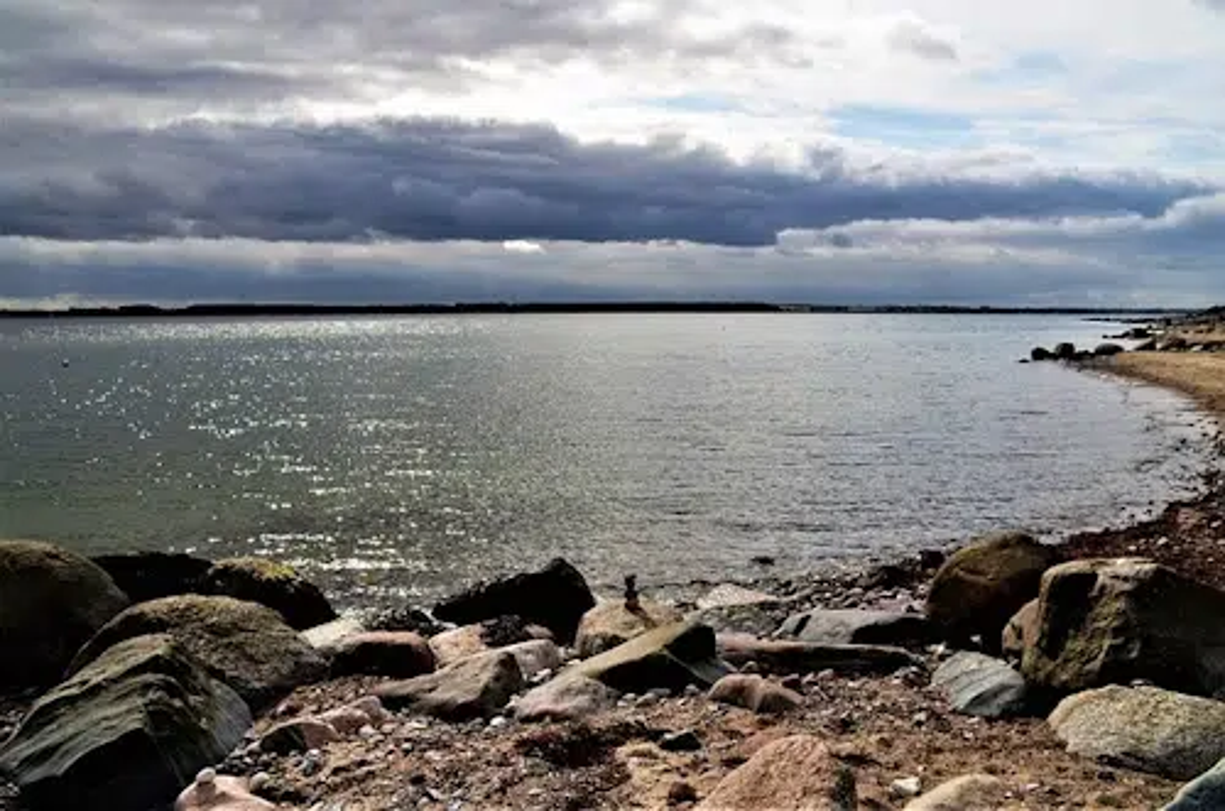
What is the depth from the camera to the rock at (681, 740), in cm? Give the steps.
Opposite edges: (656, 742), (699, 740)
True size across the line of sight ≈ 37.4 cm
Apparent size = sqrt((699 - 656)^2 + (742 - 740)^2) = 43 px
Focal length ≈ 1130 px
Depth = focal length * true size / apparent size = 1130 * 37.4 / 43 = 982.8 cm
